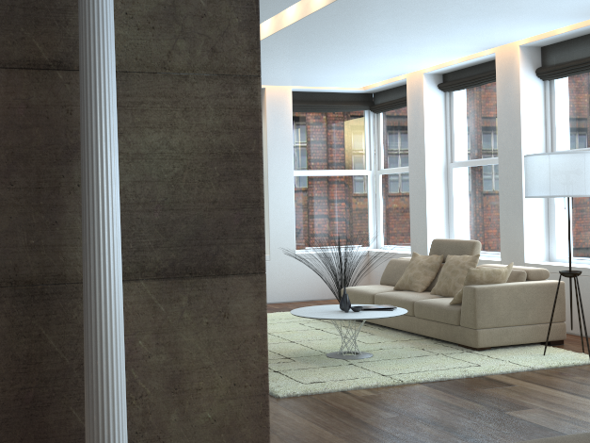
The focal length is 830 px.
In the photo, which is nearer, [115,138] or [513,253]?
[115,138]

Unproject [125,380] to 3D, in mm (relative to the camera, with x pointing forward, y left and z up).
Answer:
(3972, 814, -762)

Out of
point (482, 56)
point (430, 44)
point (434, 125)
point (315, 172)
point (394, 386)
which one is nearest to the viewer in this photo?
point (394, 386)

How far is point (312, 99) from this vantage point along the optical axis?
12.2 metres

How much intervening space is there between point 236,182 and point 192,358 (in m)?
0.90

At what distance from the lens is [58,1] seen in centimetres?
382

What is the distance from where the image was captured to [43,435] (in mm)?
3813

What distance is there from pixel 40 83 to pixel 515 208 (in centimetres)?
656

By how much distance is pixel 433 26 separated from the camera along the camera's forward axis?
313 inches

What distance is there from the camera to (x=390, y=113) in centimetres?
1231

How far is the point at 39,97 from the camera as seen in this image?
3.79m

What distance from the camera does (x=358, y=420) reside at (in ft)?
17.2

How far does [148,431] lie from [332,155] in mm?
8727

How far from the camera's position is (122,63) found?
13.0 ft

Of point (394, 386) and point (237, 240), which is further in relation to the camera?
point (394, 386)

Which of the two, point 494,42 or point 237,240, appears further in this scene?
point 494,42

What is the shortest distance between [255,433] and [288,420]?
1.04 metres

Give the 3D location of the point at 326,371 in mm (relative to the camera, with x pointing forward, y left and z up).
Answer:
(6706, -242, -1193)

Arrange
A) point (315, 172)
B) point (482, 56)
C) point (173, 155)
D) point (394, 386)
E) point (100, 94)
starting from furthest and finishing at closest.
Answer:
point (315, 172) > point (482, 56) > point (394, 386) > point (173, 155) > point (100, 94)

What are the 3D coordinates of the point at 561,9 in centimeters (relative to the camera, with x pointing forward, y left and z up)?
(748, -232, 185)

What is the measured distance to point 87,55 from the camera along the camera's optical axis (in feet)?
11.8

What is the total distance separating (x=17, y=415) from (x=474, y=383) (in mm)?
3663

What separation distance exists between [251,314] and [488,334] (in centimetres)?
392
